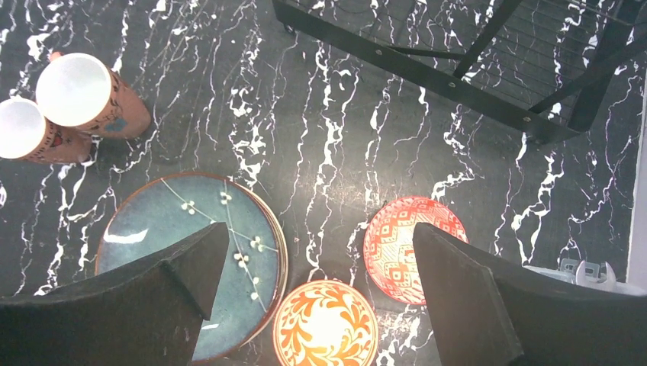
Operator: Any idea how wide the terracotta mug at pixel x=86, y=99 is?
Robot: approximately 7.6 cm
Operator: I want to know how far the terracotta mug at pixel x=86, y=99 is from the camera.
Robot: approximately 35.3 cm
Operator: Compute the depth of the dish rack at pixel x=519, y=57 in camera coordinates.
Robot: approximately 44.8 cm
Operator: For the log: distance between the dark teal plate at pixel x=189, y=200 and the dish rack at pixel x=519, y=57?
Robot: approximately 47.3 cm
